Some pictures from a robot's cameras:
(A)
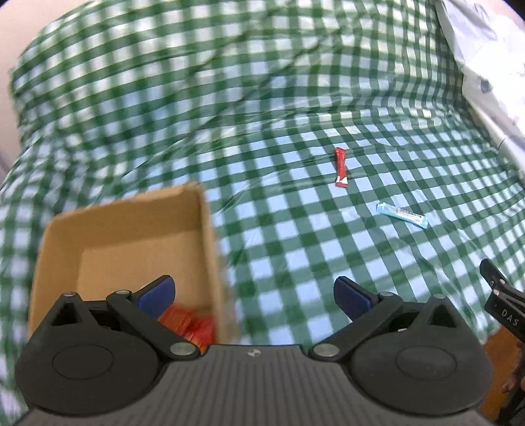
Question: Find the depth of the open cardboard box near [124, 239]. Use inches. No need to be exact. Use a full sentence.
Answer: The range from the camera to the open cardboard box near [124, 239] is 15 inches.

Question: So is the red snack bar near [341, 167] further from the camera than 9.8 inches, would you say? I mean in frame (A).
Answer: Yes

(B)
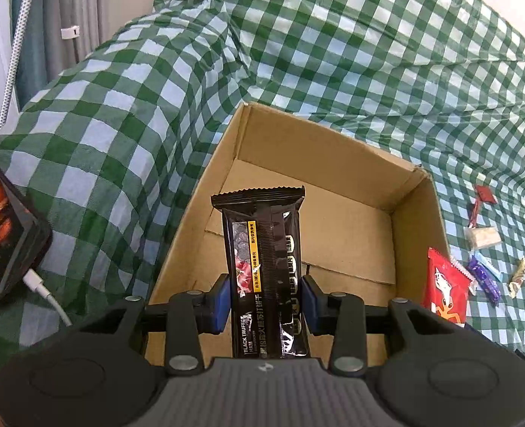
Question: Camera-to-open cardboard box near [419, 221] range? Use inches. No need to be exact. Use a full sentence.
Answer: In camera coordinates, the open cardboard box near [419, 221] has a depth of 14 inches.

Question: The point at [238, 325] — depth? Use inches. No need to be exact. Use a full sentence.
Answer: The depth of the point at [238, 325] is 5 inches.

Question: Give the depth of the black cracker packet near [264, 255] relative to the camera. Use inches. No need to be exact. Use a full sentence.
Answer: From the viewpoint of this photo, the black cracker packet near [264, 255] is 5 inches away.

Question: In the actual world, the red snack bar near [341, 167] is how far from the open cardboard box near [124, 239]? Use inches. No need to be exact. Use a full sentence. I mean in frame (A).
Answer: From the red snack bar near [341, 167] to the open cardboard box near [124, 239] it is 17 inches.

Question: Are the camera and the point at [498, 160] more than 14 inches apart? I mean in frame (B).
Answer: Yes

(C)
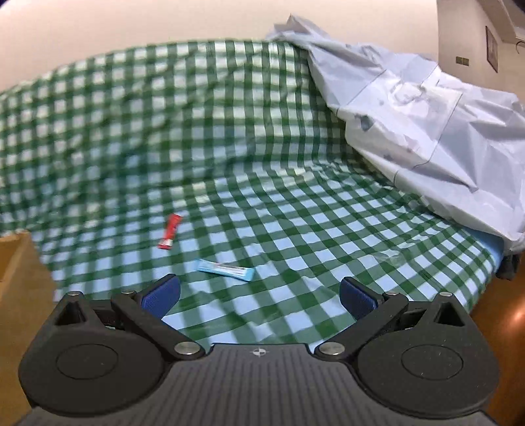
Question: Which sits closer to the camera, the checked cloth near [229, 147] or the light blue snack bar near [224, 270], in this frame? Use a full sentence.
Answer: Between the checked cloth near [229, 147] and the light blue snack bar near [224, 270], the one that comes first in depth is the light blue snack bar.

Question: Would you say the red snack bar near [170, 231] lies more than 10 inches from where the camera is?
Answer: Yes

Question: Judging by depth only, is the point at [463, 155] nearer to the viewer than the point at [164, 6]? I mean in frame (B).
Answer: No

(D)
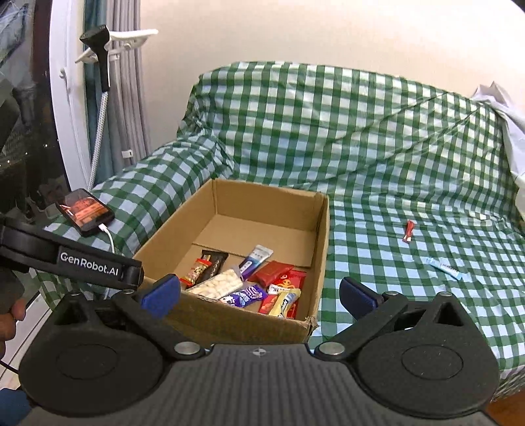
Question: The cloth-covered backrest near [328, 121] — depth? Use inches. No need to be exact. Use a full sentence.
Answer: In this image, the depth of the cloth-covered backrest near [328, 121] is roughly 29 inches.

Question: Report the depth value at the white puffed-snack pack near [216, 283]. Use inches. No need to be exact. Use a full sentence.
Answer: The estimated depth of the white puffed-snack pack near [216, 283] from the camera is 16 inches.

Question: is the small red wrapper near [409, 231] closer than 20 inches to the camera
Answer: No

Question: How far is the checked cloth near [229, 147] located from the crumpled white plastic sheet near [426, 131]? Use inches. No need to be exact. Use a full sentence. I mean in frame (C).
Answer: Taking depth into account, the checked cloth near [229, 147] and the crumpled white plastic sheet near [426, 131] are 26 inches apart.

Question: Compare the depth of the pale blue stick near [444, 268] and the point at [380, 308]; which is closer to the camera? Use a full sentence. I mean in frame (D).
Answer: Of the pale blue stick near [444, 268] and the point at [380, 308], the camera is closer to the point at [380, 308].

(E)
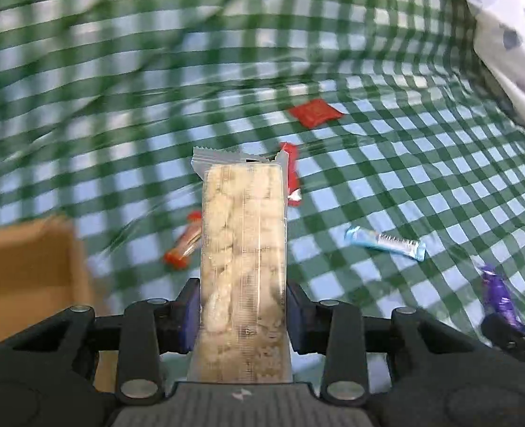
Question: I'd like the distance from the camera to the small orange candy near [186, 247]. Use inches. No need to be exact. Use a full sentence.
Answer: The small orange candy near [186, 247] sits 16 inches from the camera.

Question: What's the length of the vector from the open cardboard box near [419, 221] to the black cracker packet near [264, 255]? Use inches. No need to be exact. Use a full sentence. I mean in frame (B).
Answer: The segment joining the open cardboard box near [419, 221] and the black cracker packet near [264, 255] has a length of 12 inches.

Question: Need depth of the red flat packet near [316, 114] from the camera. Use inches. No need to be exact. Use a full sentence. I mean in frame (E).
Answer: Along the camera's viewing axis, the red flat packet near [316, 114] is 22 inches out.

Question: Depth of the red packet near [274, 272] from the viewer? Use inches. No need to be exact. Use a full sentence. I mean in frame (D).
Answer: The camera's distance to the red packet near [274, 272] comes out to 18 inches.

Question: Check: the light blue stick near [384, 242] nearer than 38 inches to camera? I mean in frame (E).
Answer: Yes

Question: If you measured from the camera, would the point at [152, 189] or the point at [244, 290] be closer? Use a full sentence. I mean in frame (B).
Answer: For the point at [152, 189] versus the point at [244, 290], closer to the camera is the point at [244, 290].

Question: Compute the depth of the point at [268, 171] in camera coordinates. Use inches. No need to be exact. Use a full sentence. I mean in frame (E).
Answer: Along the camera's viewing axis, the point at [268, 171] is 6 inches out.

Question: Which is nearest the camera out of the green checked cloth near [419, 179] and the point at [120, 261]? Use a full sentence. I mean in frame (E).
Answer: Between the green checked cloth near [419, 179] and the point at [120, 261], the one closer to the camera is the point at [120, 261].

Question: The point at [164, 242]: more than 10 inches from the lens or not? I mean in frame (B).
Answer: Yes

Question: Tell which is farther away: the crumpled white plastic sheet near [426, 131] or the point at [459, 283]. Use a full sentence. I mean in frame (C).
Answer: Of the crumpled white plastic sheet near [426, 131] and the point at [459, 283], the camera is farther from the crumpled white plastic sheet near [426, 131].

